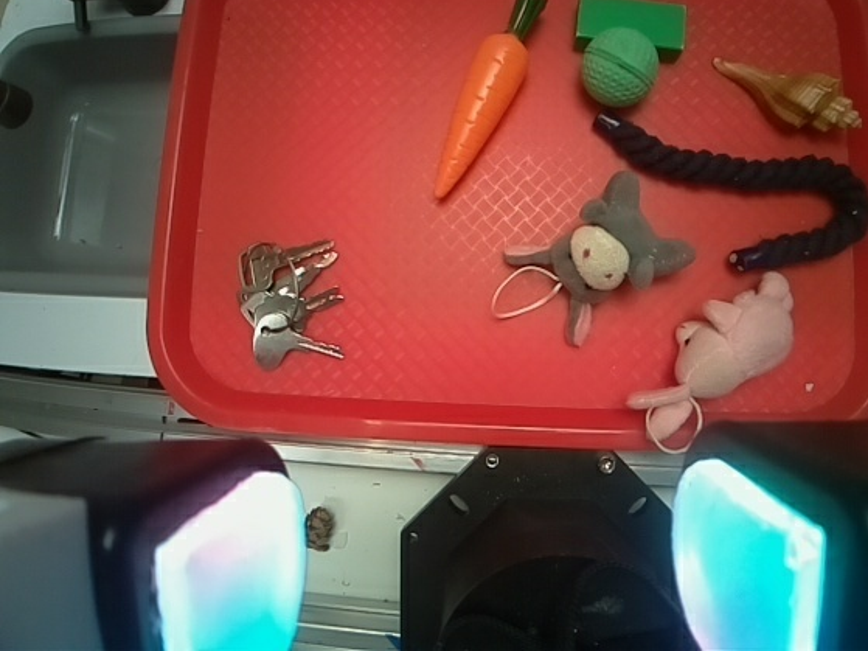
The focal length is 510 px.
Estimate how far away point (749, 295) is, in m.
0.276
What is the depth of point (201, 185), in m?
0.309
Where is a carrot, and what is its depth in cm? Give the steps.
Location: (485, 98)
Edges: (464, 81), (511, 104)
Size in the image = √((511 - 464)² + (104 - 81)²) = 52 px
Physical size ≈ 3.1 cm
Distance from the camera = focal length · physical size / size in the image = 510 · 3.1 / 52 = 30.4 cm
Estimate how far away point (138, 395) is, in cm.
31.0
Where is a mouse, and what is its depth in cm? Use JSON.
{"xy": [597, 258], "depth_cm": 26.8}
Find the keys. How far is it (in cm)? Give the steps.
Location: (283, 303)
Edges: (289, 248), (292, 352)
Size in the image = √((292 - 289)² + (352 - 248)²) = 104 px
Physical size ≈ 6.1 cm
Distance from the camera = focal length · physical size / size in the image = 510 · 6.1 / 104 = 29.9 cm
